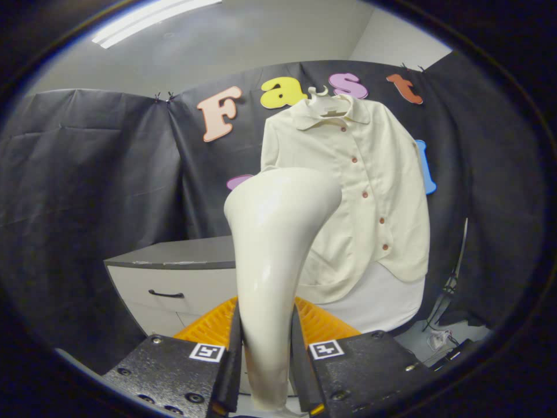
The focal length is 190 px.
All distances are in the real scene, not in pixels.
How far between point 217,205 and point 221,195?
0.190 ft

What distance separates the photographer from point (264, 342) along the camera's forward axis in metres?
0.087

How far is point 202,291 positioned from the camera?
330mm

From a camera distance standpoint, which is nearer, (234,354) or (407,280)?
(234,354)

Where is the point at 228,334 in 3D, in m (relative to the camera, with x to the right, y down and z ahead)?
(-0.026, 0.078, 0.079)

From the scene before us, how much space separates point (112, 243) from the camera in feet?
1.773

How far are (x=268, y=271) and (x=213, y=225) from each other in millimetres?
827

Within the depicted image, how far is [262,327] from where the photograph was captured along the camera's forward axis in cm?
9.2

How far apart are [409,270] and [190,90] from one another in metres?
1.384

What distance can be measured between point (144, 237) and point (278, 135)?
0.707 m

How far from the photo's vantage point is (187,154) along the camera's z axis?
845mm

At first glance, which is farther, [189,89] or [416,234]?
[189,89]

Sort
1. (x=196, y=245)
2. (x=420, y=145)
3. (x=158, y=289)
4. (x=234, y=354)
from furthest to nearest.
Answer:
(x=420, y=145), (x=196, y=245), (x=158, y=289), (x=234, y=354)

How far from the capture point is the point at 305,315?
0.101m

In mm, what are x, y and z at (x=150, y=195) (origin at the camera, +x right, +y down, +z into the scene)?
(-577, -75, 721)

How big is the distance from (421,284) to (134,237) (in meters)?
1.030

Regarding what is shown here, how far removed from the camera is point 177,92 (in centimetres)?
84.4

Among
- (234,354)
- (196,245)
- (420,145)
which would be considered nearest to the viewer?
(234,354)

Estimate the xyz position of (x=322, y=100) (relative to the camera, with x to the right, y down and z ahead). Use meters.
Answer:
(0.129, -0.349, 0.442)

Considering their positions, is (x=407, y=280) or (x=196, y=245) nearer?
(x=407, y=280)

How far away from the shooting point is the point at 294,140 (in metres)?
0.438

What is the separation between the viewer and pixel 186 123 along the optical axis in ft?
2.770

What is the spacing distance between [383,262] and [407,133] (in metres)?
0.405
